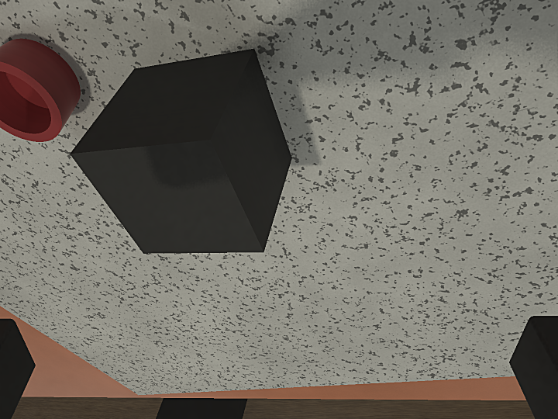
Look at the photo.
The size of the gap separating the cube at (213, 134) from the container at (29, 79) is 22 millimetres.
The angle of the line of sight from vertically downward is 49°.
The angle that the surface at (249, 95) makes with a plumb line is 0°.
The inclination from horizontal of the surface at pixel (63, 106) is 86°.
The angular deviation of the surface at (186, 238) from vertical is 90°.
